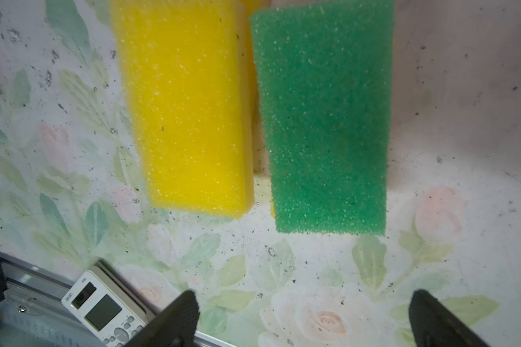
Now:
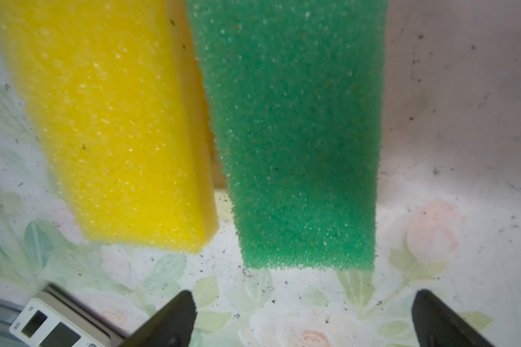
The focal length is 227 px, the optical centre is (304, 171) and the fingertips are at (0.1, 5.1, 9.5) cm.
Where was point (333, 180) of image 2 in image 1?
[352, 156]
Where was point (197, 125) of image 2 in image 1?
[247, 114]
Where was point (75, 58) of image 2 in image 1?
[168, 62]
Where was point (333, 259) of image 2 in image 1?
[351, 225]
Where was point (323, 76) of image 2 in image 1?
[346, 73]
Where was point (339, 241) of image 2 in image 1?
[356, 208]
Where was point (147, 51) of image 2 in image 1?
[221, 57]
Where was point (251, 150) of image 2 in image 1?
[289, 130]
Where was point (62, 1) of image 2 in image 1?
[165, 23]
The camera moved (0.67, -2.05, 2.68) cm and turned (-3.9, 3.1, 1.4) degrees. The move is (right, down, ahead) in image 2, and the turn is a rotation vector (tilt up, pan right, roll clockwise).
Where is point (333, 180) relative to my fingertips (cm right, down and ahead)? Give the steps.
In image 1: (352, 156)
Lens distortion: small
Without the rotation = (352, 156) rotated by (3.9, -3.1, -1.4) degrees = (339, 140)
Shift in y = 140 - 180 = -40 px
Pixels from centre = 140 - 171 = -31 px
Depth = (focal length * move down - pixels from centre * move ahead) / shift = (227 * (-2.05) - (-31) * 2.68) / (-40) = (-465.35 - (-83.08)) / (-40) = -382.27 / (-40) = 9.6 cm
Right of the camera = (x - centre x) * depth / focal length = (333 - 304) * 9.6 / 227 = 1.2 cm
Down from the camera = (y - centre y) * depth / focal length = (180 - 171) * 9.6 / 227 = 0.4 cm
Offset = (right, down, depth) - fingertips = (1.2, 0.4, 9.6) - (0.1, 5.1, 9.5) = (1.1, -4.7, 0.1) cm
Is that point where the fingertips would close? no
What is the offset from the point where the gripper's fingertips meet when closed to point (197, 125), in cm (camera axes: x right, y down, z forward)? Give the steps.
In image 1: (247, 114)
Lens distortion: small
Without the rotation = (247, 114) rotated by (3.9, -3.1, -1.4) degrees = (231, 98)
Shift in x = 231 - 197 = 34 px
Pixels from centre = 231 - 304 = -73 px
Depth = (focal length * move right - pixels from centre * move ahead) / shift = (227 * 0.67 - (-73) * 2.68) / 34 = (152.09 - (-195.64)) / 34 = 347.73 / 34 = 10.2 cm
Right of the camera: about -4.8 cm
Down from the camera: about -1.9 cm
Offset = (right, down, depth) - fingertips = (-4.8, -1.9, 10.2) - (0.1, 5.1, 9.5) = (-4.9, -7.0, 0.7) cm
Is that point where the fingertips would close? no
